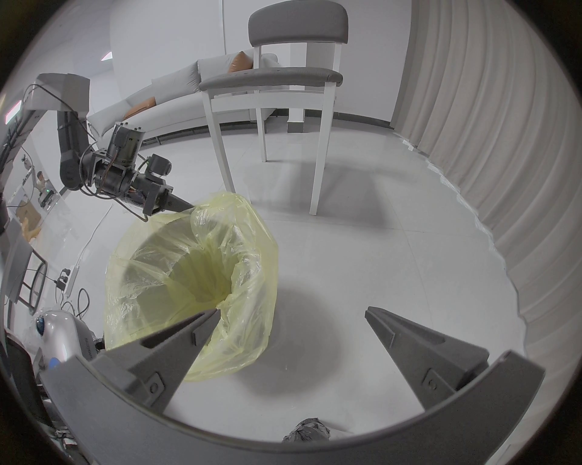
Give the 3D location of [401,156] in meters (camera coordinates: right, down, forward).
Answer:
(0.892, -0.605, 1.020)

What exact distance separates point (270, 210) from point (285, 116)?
1.693 metres

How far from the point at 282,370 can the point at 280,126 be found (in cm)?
170.0

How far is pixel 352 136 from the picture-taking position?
1.230 m

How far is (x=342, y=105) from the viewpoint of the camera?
1549 mm

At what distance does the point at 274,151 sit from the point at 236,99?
66.3 cm

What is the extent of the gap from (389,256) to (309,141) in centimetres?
98.5

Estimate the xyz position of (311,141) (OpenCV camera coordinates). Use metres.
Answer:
(0.162, -0.684, 1.076)

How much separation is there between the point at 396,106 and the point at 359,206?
1.901 metres

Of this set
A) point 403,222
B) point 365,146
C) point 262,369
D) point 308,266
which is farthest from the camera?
point 365,146

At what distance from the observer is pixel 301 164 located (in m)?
0.835

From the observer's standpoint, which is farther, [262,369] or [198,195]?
[198,195]

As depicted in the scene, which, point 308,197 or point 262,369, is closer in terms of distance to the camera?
point 262,369

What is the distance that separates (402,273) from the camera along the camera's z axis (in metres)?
0.424

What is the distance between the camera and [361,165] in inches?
33.63

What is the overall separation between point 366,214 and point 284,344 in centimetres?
53.3

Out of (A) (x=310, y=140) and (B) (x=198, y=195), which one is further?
(A) (x=310, y=140)

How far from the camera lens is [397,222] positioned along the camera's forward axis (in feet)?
1.844

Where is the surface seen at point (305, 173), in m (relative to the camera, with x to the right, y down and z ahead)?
(0.079, -0.299, 0.769)

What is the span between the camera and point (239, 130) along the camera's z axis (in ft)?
4.288

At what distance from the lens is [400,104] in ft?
4.178

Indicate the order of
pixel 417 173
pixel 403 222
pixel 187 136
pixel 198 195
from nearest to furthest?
pixel 403 222
pixel 198 195
pixel 417 173
pixel 187 136

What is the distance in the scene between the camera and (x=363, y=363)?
0.281 metres
